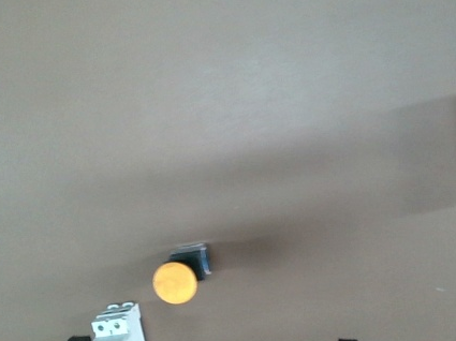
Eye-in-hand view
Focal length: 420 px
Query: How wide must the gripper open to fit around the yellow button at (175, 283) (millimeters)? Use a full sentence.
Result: A gripper closing on the yellow button at (175, 283) needs an opening of about 40 millimeters.
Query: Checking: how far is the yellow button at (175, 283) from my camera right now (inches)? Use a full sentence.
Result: In this image, the depth of the yellow button at (175, 283) is roughly 14.6 inches.
